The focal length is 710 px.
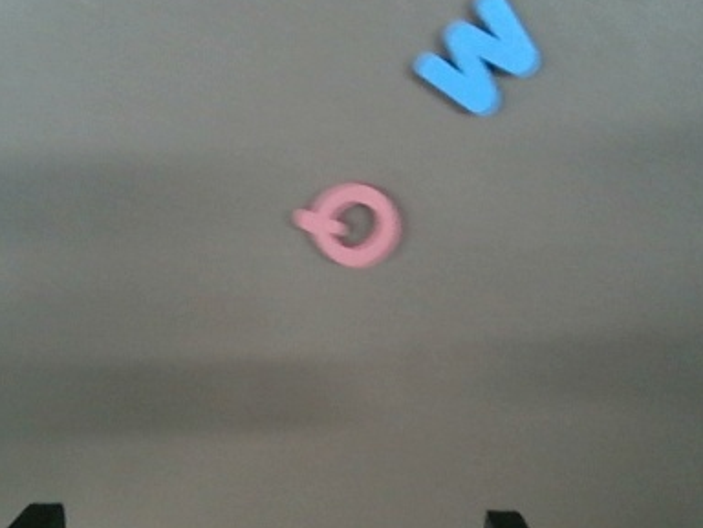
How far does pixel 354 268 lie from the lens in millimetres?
289

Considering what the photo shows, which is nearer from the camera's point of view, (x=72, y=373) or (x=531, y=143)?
(x=531, y=143)

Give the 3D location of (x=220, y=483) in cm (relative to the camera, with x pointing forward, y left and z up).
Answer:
(31.7, 6.0, -9.9)

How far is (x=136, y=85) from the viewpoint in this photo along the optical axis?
266 mm

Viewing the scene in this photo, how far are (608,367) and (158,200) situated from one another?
20.0cm

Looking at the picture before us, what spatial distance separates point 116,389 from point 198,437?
1.64 inches

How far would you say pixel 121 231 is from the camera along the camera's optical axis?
0.283 metres

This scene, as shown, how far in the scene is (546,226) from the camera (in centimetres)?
28.6

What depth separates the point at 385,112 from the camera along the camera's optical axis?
0.272 meters

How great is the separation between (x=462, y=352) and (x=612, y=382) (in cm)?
6.6

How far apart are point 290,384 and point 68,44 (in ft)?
0.528

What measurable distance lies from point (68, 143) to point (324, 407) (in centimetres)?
15.1

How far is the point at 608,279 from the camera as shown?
29.3cm

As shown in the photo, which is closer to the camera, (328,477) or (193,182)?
(193,182)

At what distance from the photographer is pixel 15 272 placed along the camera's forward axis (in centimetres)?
28.7

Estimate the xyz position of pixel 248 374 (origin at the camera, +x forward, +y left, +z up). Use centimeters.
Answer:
(30.2, 4.5, -4.7)

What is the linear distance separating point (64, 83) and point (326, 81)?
10.0 cm

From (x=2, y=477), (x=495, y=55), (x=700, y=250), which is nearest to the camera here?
(x=495, y=55)

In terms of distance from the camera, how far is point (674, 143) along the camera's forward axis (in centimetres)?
27.7

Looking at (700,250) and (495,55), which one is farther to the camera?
(700,250)

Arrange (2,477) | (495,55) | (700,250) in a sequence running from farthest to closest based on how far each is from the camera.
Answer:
(2,477)
(700,250)
(495,55)

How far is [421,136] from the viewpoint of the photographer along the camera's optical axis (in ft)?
0.900

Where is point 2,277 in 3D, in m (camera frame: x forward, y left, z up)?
(0.288, 0.145, -0.006)
